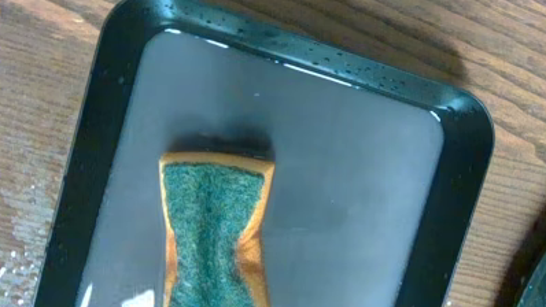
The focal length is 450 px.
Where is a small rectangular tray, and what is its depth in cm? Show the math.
Pixel: (373, 134)
Edge pixels: (65, 180), (442, 301)
Span in the image = √((442 − 65)² + (301 − 180)²) = 396 px
Real span ≈ 20.1 cm
Depth = focal length × real span ÷ span in the image = 450 × 20.1 ÷ 396 = 22.8 cm
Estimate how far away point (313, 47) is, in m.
0.23
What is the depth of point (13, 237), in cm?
22.9
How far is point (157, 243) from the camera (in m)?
0.24
